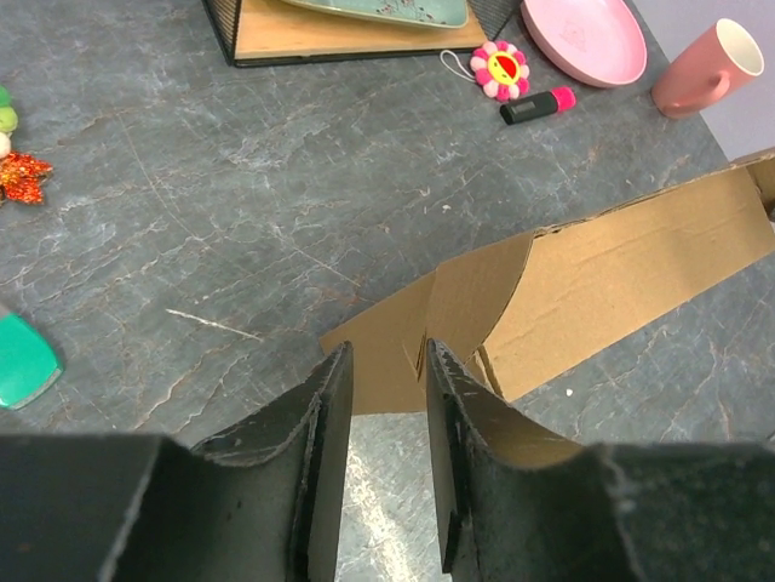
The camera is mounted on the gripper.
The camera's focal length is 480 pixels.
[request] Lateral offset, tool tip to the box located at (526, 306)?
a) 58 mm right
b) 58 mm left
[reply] a
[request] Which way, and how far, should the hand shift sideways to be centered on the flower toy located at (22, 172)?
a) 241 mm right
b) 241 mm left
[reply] b
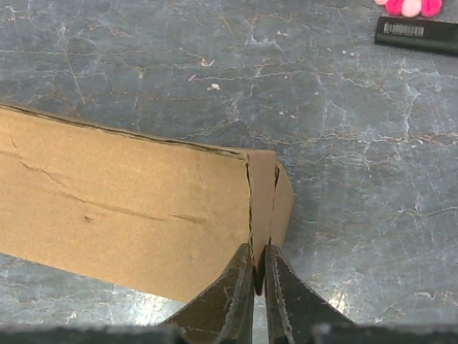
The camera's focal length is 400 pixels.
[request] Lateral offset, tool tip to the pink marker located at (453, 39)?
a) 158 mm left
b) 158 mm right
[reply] b
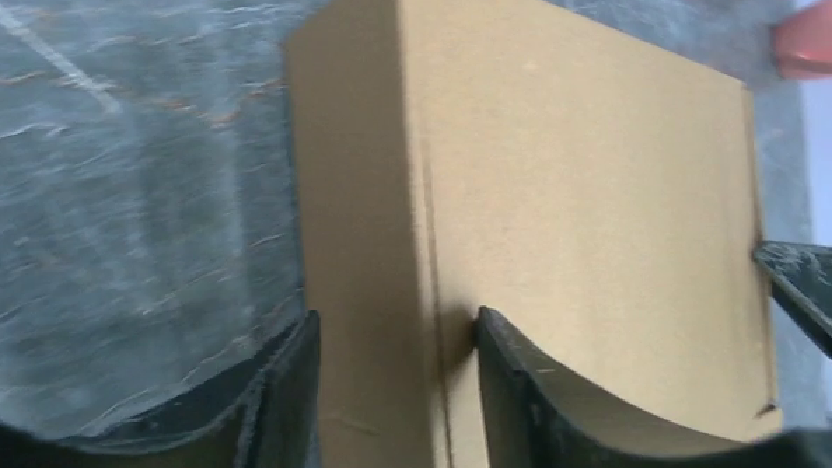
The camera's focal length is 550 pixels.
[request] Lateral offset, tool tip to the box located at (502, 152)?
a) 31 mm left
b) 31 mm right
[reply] b
